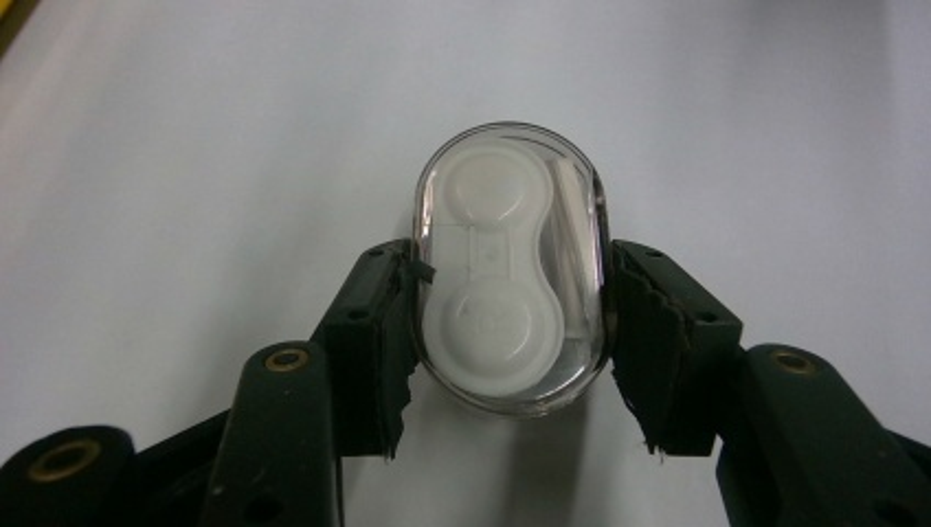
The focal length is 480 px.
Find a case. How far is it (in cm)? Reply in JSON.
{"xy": [510, 268], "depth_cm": 8.2}
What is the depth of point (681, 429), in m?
0.07
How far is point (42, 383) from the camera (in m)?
0.12
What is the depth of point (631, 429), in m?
0.11
